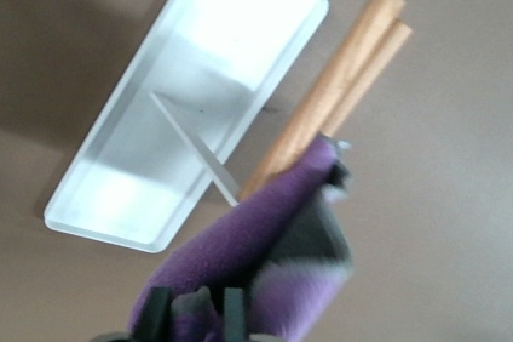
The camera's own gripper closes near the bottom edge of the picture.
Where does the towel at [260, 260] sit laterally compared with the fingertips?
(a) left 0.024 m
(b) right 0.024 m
(b)
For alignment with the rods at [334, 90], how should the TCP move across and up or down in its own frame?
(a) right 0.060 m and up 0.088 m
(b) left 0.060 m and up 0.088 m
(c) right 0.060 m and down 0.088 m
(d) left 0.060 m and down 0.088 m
(a)
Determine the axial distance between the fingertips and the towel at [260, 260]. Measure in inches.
1.0 in.
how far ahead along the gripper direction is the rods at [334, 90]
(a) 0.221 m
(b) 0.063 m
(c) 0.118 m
(b)
